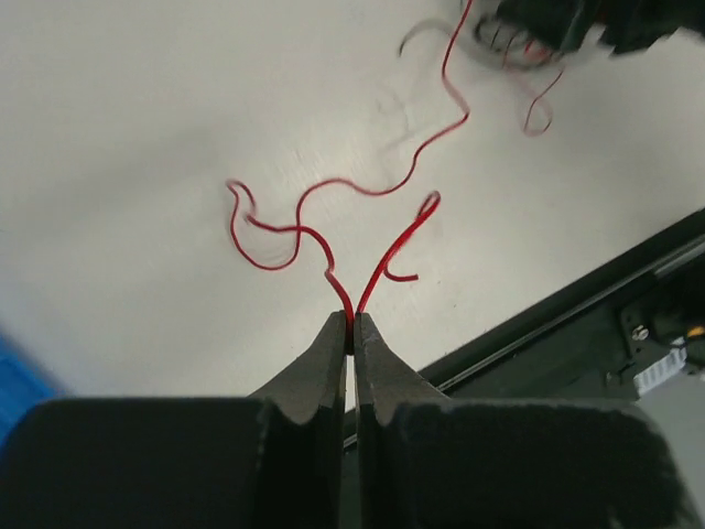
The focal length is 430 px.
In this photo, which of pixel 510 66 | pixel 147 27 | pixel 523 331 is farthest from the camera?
pixel 523 331

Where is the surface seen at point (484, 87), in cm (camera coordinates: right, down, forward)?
(11.8, -16.5, 38.0)

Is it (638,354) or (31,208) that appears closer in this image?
(31,208)

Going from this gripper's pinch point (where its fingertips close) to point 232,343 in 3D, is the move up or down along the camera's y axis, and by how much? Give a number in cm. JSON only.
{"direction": "down", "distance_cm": 4.2}

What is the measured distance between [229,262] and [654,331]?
446mm

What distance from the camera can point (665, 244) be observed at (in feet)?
1.515

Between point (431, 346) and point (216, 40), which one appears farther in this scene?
point (431, 346)

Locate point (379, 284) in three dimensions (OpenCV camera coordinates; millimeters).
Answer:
(26, 9, 393)

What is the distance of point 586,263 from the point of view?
1.446 feet

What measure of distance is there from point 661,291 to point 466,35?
0.335m

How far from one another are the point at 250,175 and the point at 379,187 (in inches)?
4.29

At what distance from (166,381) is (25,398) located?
97mm

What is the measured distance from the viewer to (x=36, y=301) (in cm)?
33.3

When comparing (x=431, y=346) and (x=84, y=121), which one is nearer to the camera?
(x=84, y=121)

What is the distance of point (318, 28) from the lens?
1.106 feet

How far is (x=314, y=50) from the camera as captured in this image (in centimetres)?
34.0

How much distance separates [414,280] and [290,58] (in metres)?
0.214

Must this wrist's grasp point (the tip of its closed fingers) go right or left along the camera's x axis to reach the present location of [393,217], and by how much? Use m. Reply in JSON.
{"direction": "right", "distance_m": 0.040}

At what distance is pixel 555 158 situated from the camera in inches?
16.17

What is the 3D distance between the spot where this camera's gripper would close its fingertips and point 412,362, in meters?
0.280

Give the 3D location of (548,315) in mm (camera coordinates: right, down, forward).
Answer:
(203, 42, 442)

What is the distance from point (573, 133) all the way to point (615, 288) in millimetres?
168

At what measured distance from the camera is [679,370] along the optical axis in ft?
1.617

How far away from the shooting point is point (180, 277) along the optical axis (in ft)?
1.157

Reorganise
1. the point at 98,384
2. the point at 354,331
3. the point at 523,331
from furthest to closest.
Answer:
the point at 523,331 > the point at 98,384 > the point at 354,331

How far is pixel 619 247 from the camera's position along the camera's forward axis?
0.447 m

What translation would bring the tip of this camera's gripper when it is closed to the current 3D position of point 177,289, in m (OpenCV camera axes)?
(-0.139, -0.005, 0.205)
